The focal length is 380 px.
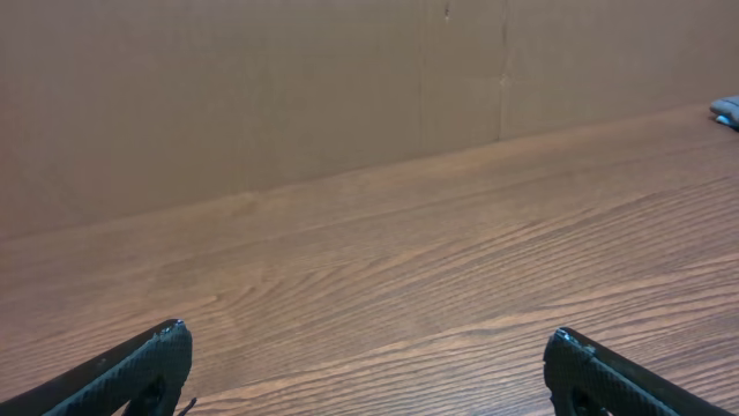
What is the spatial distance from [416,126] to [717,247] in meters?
0.41

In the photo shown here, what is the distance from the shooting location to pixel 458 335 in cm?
30.8

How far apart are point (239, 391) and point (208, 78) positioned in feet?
1.34

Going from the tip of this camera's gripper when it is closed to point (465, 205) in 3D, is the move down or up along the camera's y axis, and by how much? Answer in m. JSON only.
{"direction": "up", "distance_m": 0.040}

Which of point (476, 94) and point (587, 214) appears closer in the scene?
point (587, 214)

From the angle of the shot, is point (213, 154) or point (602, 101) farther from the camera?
point (602, 101)

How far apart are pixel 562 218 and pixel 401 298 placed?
226 mm

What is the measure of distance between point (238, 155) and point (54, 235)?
0.29m

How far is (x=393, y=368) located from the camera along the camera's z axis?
0.29 metres

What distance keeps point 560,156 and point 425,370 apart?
0.44m

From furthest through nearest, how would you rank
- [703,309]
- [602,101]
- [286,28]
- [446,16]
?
[602,101] > [446,16] > [286,28] > [703,309]

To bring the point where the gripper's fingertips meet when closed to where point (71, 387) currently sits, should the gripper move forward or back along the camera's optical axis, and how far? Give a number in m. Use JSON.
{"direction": "back", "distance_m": 0.035}

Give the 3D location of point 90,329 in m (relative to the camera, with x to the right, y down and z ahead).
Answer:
(-0.277, 0.118, 0.365)

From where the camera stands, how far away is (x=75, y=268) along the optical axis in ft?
1.53

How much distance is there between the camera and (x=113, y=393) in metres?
0.07

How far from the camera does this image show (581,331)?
0.975 feet

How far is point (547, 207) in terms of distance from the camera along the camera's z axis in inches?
18.15

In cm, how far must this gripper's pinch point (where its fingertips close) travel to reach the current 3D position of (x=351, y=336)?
23.8

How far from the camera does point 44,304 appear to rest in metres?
0.41

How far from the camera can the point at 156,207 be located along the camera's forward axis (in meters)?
0.58

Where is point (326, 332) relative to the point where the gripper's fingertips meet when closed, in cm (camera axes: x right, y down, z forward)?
(-3.9, 7.3, 23.3)

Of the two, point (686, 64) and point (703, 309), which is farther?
point (686, 64)

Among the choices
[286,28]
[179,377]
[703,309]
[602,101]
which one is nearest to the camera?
[179,377]

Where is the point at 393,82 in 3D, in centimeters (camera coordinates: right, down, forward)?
(3.3, -19.5, 57.4)

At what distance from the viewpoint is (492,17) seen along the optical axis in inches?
22.18

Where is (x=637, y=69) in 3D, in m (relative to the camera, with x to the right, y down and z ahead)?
(0.476, -0.250, 0.663)

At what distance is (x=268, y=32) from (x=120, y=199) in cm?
33.4
